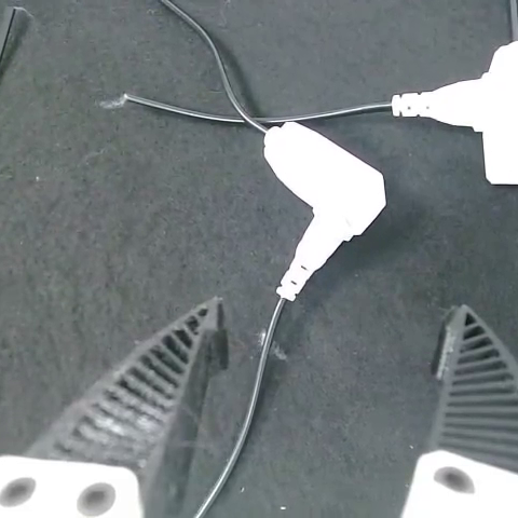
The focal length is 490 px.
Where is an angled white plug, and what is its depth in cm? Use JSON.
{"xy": [509, 105], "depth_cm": 18.2}
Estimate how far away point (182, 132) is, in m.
0.243
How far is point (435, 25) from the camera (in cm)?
22.9
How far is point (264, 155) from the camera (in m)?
0.230
